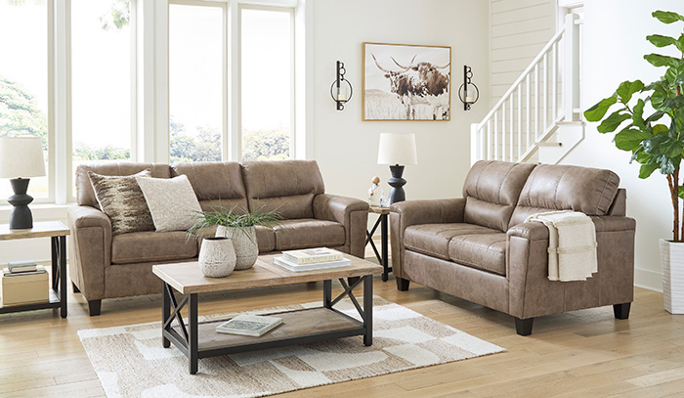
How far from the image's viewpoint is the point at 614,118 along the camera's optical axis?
458cm

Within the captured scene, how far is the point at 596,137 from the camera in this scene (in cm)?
547

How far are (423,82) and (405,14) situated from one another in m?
0.79

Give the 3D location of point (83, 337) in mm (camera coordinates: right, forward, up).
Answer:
(-1444, 3916, -775)

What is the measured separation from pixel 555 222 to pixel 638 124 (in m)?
1.09

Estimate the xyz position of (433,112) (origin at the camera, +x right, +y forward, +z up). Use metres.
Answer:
(1.06, 8.11, 0.99)

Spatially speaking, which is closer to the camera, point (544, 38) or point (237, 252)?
point (237, 252)

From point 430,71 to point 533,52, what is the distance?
115 centimetres

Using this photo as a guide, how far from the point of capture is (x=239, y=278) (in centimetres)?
344

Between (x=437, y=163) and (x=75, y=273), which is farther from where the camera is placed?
(x=437, y=163)

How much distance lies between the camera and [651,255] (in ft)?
16.8

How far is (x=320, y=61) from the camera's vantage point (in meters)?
7.45

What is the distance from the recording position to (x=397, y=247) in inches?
200

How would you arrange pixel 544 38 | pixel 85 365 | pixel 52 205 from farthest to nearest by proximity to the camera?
pixel 544 38 → pixel 52 205 → pixel 85 365

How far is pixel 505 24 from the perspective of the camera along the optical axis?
8.12m

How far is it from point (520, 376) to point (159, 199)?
269 centimetres

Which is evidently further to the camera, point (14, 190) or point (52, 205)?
point (52, 205)

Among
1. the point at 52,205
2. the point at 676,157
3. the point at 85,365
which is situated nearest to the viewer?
the point at 85,365

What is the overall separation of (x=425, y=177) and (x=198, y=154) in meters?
2.65

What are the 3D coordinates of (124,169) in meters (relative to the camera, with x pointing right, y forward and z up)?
(-1.57, 5.07, 0.21)

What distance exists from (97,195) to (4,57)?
2.35 metres

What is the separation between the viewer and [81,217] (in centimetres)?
436

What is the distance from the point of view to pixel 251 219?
3.63 meters
